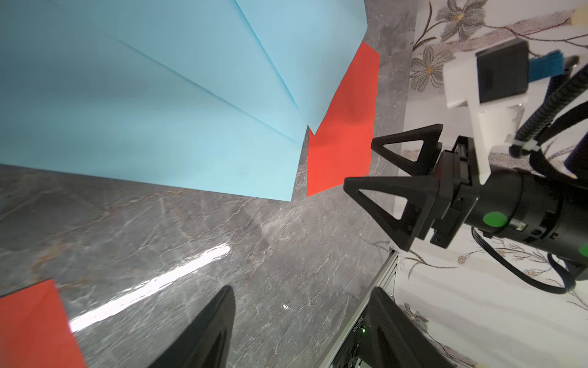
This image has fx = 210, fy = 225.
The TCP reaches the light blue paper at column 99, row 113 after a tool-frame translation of 0.100 m to the left, 0.071 m up and 0.044 m forward.
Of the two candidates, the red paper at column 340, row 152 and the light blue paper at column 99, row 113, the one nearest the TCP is the light blue paper.
